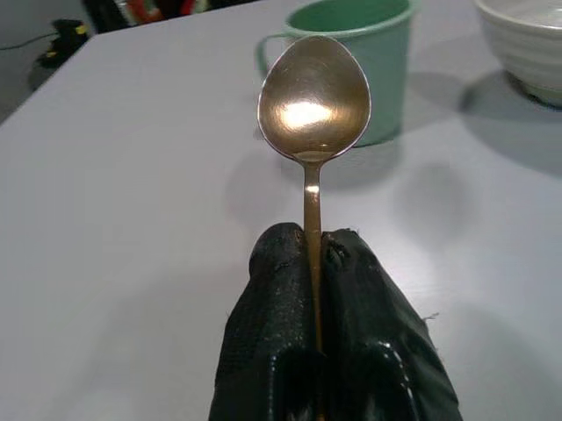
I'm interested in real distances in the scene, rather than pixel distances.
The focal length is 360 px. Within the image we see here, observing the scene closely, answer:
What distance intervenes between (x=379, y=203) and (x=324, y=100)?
101mm

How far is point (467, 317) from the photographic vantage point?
16.0 centimetres

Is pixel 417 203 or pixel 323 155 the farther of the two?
pixel 417 203

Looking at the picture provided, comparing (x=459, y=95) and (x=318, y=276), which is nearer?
(x=318, y=276)

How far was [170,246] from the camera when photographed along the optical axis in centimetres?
22.4

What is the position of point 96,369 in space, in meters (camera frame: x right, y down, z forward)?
(-0.093, 0.079, 0.175)

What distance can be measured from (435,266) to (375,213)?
4.7cm

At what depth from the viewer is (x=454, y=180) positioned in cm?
21.8

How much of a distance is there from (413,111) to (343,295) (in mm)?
236

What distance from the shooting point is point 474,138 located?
0.239 metres

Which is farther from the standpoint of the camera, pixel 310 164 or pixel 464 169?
pixel 464 169

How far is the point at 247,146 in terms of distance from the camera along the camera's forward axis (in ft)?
0.922

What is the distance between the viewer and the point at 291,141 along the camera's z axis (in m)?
0.130

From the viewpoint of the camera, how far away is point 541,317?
0.506 feet

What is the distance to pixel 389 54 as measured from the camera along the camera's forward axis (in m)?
0.212

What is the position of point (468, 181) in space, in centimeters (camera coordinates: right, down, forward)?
(11.2, -1.8, 21.5)

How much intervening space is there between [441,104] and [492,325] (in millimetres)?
177

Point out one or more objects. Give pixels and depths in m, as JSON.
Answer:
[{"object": "brass-coloured spoon", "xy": [313, 99], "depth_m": 0.132}]
